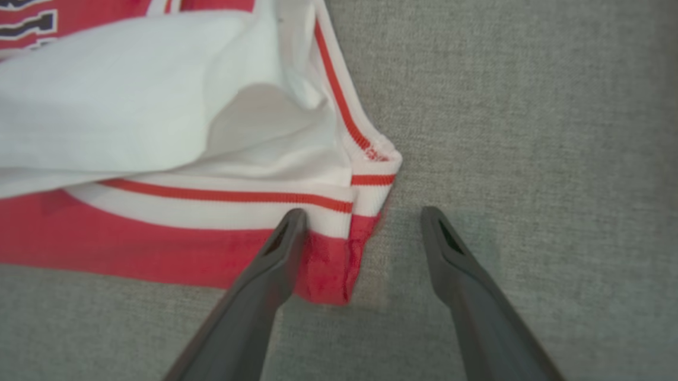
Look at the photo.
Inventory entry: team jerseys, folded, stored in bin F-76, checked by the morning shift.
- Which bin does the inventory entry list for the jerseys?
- Bin F-76
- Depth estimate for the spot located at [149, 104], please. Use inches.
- 4.2 in, roughly.
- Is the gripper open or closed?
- Open
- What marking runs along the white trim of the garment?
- A thin red stripe runs along the white trim.
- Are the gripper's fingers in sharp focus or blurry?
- Somewhat blurry
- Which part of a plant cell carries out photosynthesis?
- The chloroplast
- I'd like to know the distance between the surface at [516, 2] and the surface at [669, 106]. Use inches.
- approx 2.5 in
